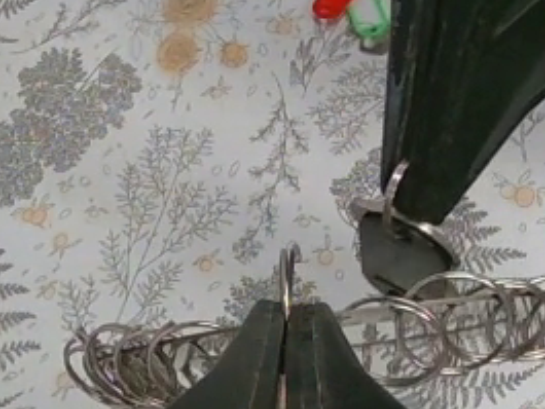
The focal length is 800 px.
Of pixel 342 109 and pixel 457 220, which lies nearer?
pixel 457 220

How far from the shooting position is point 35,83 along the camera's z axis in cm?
55.5

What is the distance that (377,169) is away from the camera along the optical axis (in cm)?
48.8

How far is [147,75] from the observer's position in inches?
21.31

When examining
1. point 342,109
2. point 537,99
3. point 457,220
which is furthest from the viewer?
point 342,109

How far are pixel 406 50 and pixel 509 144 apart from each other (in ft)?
1.17

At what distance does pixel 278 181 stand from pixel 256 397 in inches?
15.87

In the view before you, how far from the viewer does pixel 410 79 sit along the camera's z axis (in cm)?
14.4

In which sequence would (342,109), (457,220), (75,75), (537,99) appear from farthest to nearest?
(75,75) → (342,109) → (457,220) → (537,99)

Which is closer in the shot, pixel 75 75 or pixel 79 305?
pixel 79 305

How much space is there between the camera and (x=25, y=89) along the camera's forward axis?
0.55 m

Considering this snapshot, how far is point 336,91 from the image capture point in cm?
51.2

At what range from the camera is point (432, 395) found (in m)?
0.43

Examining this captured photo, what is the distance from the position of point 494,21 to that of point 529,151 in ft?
1.17

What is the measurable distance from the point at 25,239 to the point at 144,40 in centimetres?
15.7

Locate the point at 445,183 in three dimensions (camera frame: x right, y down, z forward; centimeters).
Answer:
(3.3, -0.4, 15.1)

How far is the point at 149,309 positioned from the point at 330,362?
0.38 m

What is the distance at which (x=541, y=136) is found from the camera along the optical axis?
1.564 ft

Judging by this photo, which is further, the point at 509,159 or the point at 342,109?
the point at 342,109

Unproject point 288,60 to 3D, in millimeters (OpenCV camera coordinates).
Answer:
(11, -94, 527)

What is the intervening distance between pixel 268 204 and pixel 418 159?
344mm

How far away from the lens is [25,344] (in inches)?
19.11

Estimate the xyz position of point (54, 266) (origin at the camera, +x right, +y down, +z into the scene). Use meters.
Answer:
(-0.135, 0.038, 0.502)
